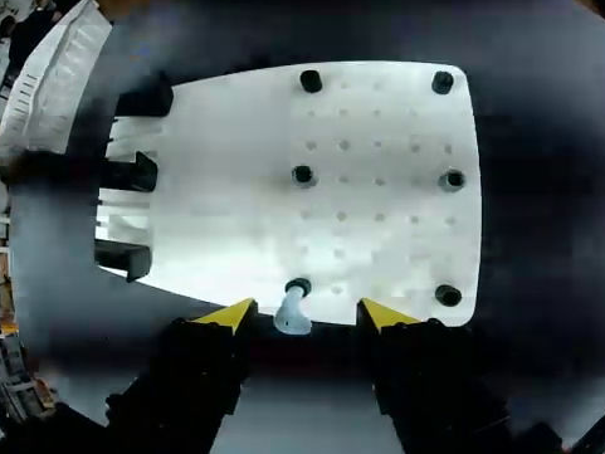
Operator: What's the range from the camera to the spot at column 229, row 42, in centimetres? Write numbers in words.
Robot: eighteen centimetres
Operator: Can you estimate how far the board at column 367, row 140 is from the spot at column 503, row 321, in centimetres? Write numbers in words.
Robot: fourteen centimetres
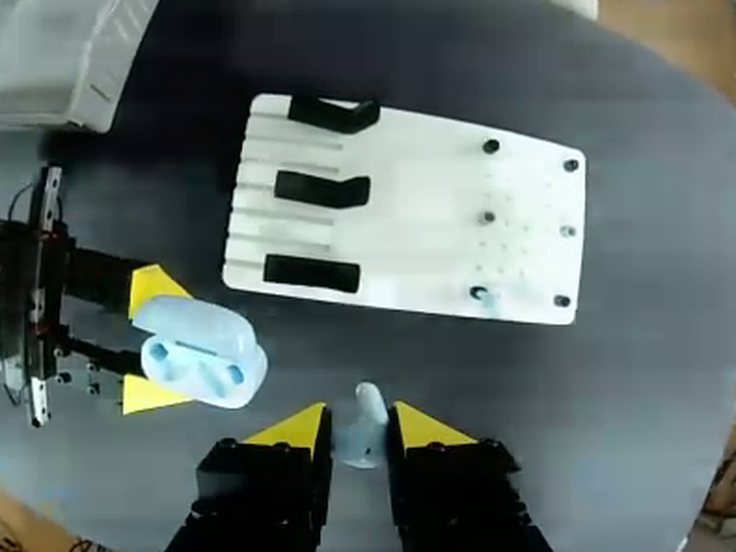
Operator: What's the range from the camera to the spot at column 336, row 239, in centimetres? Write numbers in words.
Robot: thirty centimetres
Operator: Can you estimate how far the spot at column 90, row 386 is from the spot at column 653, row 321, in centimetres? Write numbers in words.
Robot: forty-six centimetres
